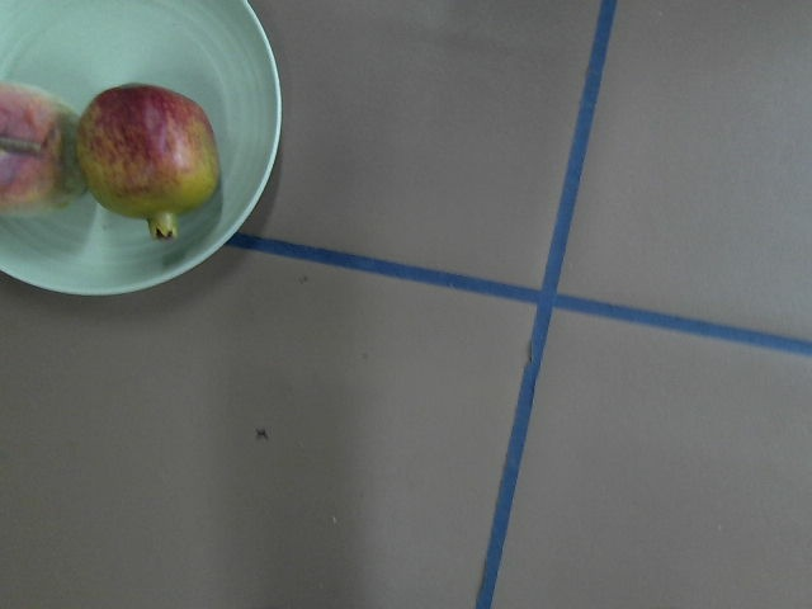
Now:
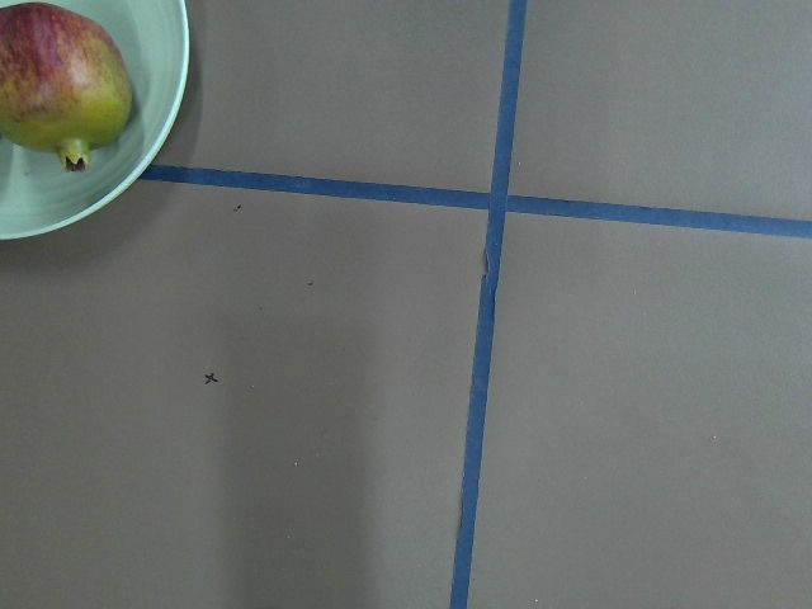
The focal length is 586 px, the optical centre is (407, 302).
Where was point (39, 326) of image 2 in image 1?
[105, 370]
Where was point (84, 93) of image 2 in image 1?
[185, 176]
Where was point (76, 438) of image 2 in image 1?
[130, 478]
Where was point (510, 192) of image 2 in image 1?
[559, 291]
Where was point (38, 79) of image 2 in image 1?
[146, 162]
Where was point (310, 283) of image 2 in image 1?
[365, 355]
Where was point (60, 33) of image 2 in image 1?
[170, 120]
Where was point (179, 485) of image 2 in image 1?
[224, 530]
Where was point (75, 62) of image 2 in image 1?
[181, 148]
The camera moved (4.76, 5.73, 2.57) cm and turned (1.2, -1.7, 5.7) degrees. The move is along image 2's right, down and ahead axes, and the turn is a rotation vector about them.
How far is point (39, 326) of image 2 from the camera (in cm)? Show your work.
In image 1: (105, 370)
Lens distortion: small
With the camera's turn undone = (105, 370) rotated by (-1.2, 1.7, -5.7) degrees = (134, 410)
Parallax in x = 134 − 39 = 95 px
Pixels from centre = 134 − 407 = -273 px
Depth = (focal length × move right − pixels from centre × move ahead) / parallax = (586 × 4.76 − (-273) × 2.57) / 95 = (2789.36 − (-701.61)) / 95 = 3490.97 / 95 = 36.7 cm
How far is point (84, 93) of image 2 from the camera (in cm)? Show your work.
In image 1: (185, 176)
Lens distortion: small
With the camera's turn undone = (185, 176) rotated by (-1.2, 1.7, -5.7) degrees = (195, 212)
Parallax in y = 212 − 93 = 119 px
Pixels from centre = 212 − 302 = -90 px
Depth = (focal length × move down − pixels from centre × move ahead) / parallax = (586 × 5.73 − (-90) × 2.57) / 119 = (3357.78 − (-231.3)) / 119 = 3589.08 / 119 = 30.2 cm
